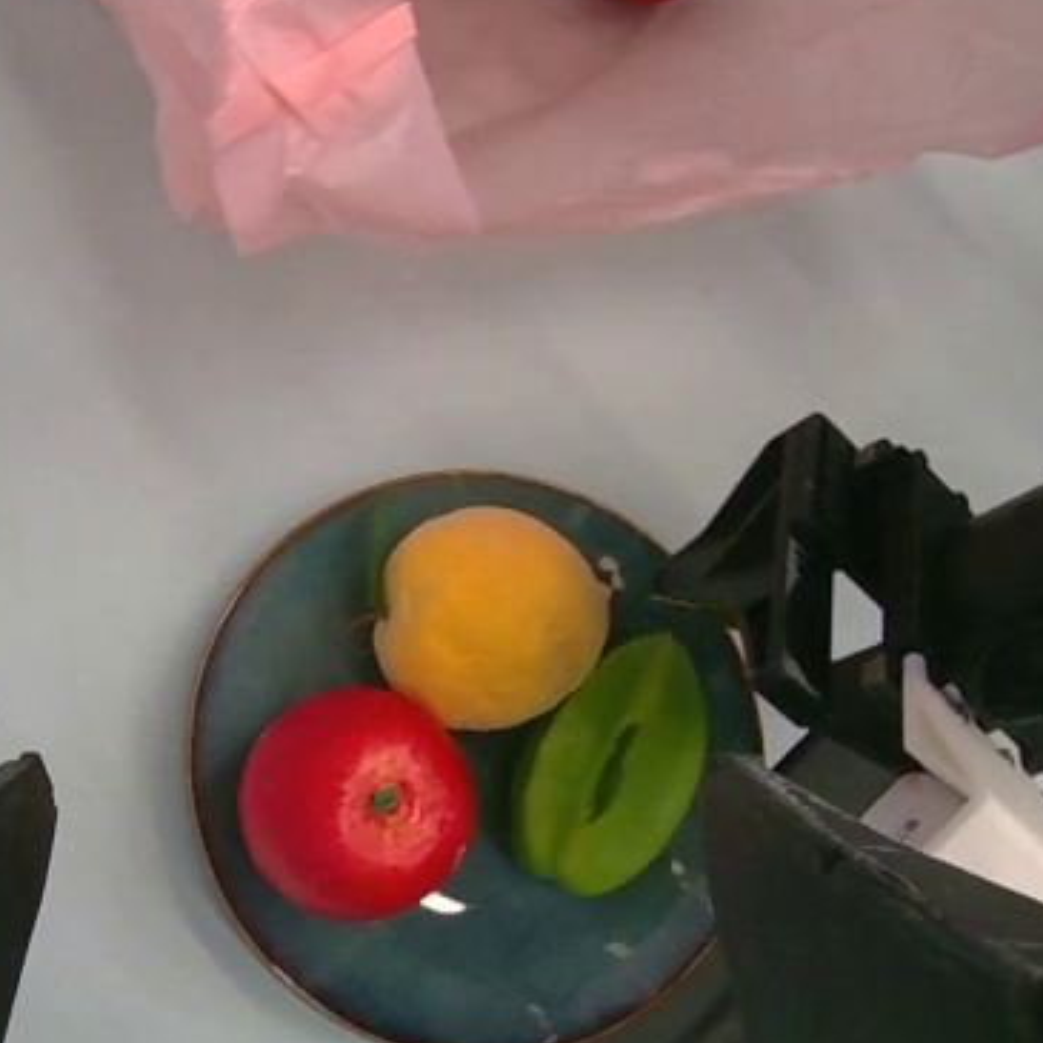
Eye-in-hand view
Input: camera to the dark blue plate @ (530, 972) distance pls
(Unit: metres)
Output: About 0.402 metres.
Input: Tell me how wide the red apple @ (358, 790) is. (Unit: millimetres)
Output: About 75 millimetres.
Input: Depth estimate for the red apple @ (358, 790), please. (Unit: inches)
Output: About 13.5 inches.
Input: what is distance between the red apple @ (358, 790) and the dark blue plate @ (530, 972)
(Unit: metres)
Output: About 0.111 metres.
